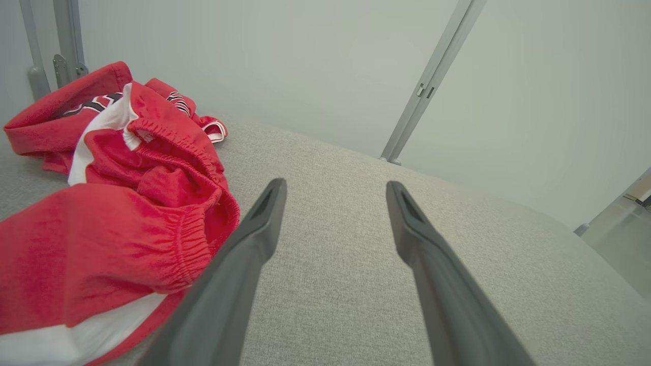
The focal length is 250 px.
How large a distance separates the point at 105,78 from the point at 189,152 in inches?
6.16

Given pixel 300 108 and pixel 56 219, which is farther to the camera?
pixel 300 108

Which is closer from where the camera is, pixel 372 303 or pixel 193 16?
pixel 372 303

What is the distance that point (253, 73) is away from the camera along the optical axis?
683 mm

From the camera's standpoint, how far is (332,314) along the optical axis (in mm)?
210

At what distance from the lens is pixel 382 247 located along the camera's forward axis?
0.285 meters

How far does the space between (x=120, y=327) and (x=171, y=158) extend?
0.419 ft

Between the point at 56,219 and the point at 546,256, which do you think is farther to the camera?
the point at 546,256

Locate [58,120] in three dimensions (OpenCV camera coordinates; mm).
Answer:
(-234, -49, 207)

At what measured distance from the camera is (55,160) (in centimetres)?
21.7

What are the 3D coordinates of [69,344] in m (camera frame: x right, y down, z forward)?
(-0.138, 0.092, 0.125)

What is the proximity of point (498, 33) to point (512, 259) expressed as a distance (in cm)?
58.6

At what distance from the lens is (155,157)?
0.680ft

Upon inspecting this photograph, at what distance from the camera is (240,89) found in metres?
0.705

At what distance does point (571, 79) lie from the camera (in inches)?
26.53

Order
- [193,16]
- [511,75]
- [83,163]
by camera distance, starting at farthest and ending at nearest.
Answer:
1. [511,75]
2. [193,16]
3. [83,163]

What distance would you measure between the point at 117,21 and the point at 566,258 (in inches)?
44.31

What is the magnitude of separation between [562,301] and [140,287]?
471 millimetres

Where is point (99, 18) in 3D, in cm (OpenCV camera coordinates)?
(-58.1, -40.9, 61.0)

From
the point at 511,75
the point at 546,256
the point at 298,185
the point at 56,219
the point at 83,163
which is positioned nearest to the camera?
the point at 56,219

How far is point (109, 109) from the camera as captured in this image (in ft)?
0.747

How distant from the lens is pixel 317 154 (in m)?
0.418

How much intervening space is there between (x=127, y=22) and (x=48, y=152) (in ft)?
1.987
